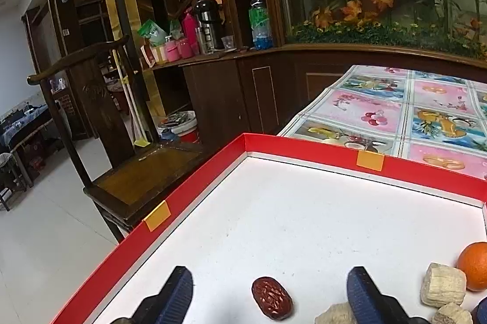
(1) Tell which is farther away: the red-rimmed box or the orange at (x=479, y=261).
a. the orange
b. the red-rimmed box
Solution: b
(2) How far is the wrinkled red date at (x=271, y=296) from me, looking through this camera?
a. 0.092 meters
b. 0.038 meters
c. 0.059 meters
d. 0.143 meters
Solution: d
(3) Teleop here, how wide is the wrinkled red date at (x=271, y=296) so I can set the jaws?
Solution: 0.017 meters
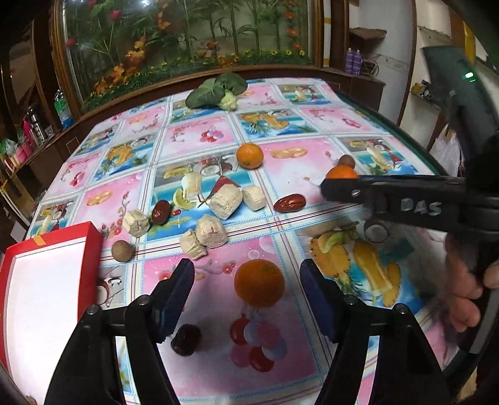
(4) How far is the brown round fruit at (x=345, y=160) from me, looking through this camera?
a. 0.412 meters
b. 0.213 meters
Solution: b
(5) Teleop here, how wide is the small orange at (x=248, y=155) so I can set the jaws?
a. 0.057 meters
b. 0.032 meters
c. 0.103 meters
Solution: b
